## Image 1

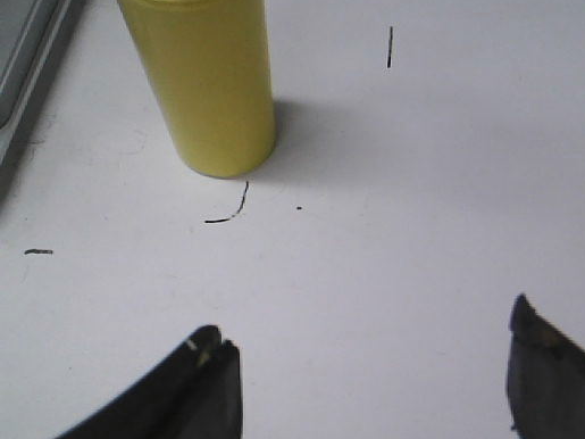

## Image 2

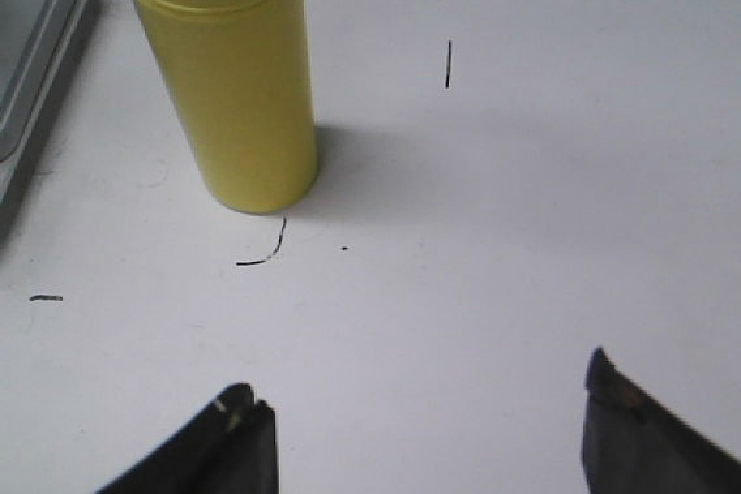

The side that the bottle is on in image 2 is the left.
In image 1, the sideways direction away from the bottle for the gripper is right.
